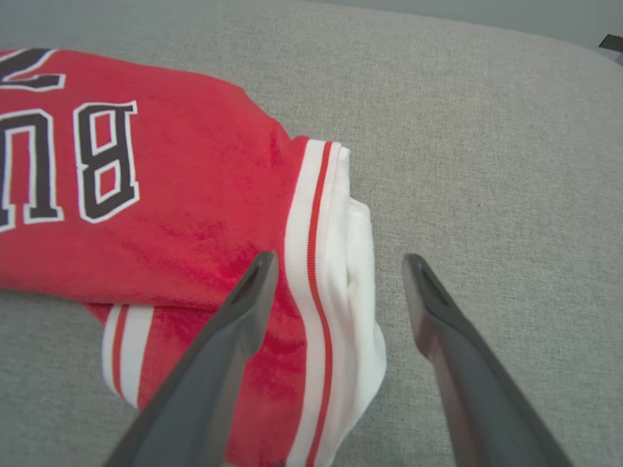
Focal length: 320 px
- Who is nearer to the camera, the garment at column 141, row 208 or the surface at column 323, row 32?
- The garment at column 141, row 208 is closest.
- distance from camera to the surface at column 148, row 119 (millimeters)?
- Somewhere near 165 millimeters.
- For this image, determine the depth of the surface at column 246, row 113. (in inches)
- I'd estimate 7.0 inches.
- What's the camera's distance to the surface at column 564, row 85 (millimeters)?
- Around 251 millimeters.
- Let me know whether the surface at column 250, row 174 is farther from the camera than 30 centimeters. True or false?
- false
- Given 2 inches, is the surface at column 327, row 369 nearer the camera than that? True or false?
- false
